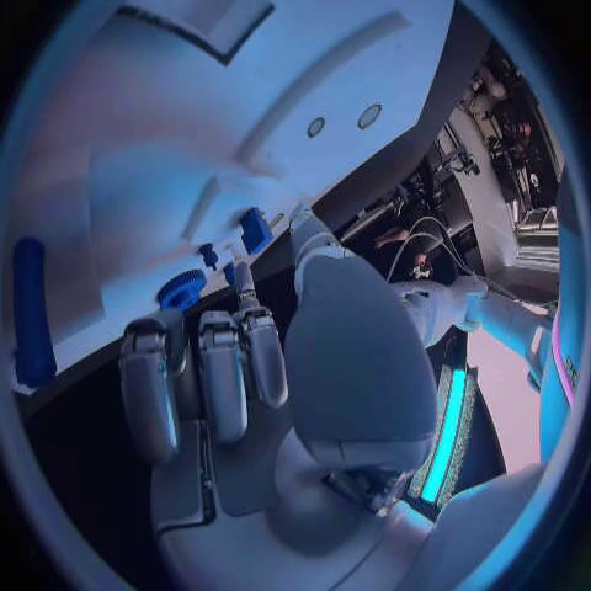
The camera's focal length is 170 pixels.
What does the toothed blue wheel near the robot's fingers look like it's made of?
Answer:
Blue plastic
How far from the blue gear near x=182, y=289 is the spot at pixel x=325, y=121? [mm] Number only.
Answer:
179
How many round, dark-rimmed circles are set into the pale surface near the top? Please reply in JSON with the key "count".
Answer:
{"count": 2}
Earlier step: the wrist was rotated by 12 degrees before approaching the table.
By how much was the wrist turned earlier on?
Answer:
12 degrees
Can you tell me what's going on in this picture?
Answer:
A fisheye view shows a grey robotic hand reaching toward several blue parts along the edge of a pale surface, with a glowing cyan strip and cables off to the right.
